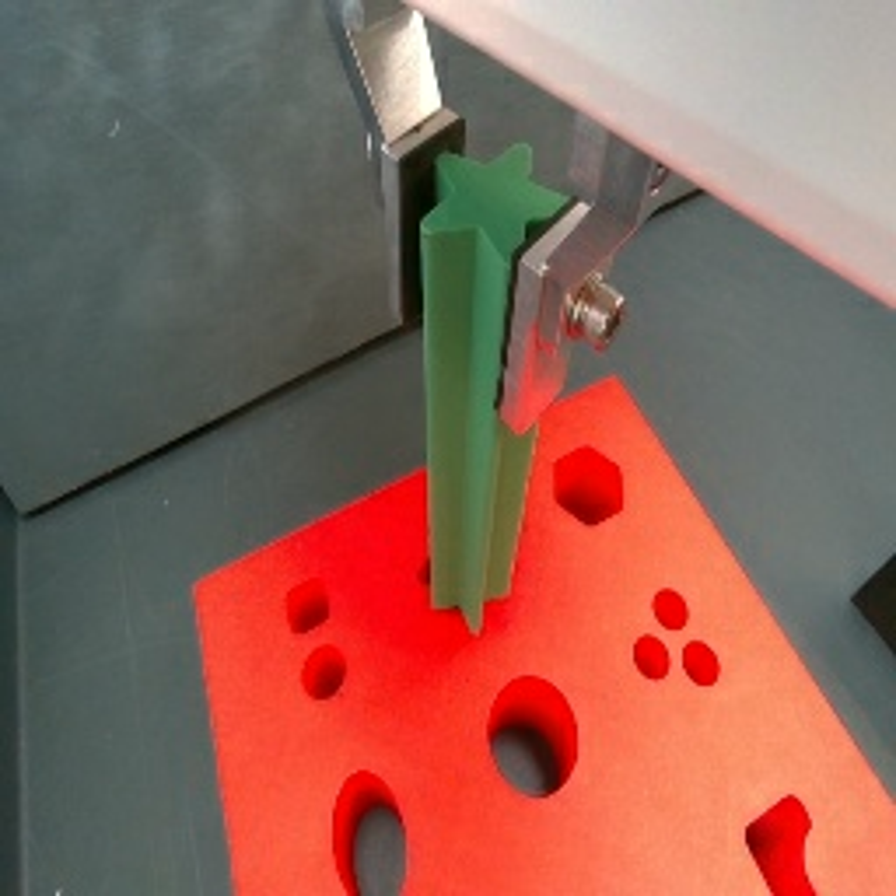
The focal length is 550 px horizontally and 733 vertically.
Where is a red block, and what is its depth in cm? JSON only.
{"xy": [698, 754], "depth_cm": 21.2}
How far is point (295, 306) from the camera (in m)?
0.36
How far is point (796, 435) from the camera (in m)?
0.34
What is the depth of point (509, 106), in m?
0.39
